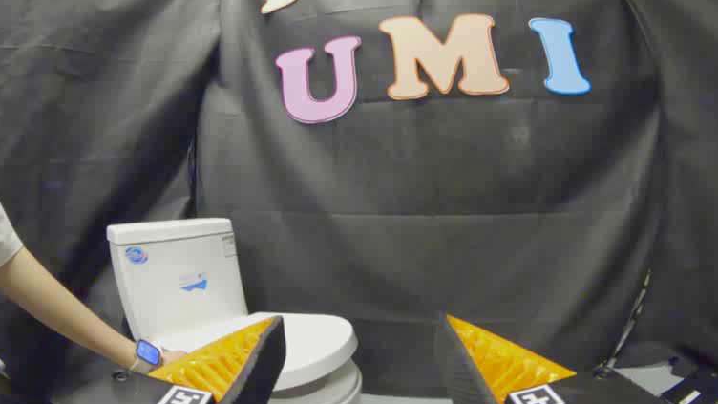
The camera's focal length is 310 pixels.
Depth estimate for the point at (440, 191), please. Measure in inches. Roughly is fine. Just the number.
31

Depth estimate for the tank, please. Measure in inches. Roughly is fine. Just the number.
26

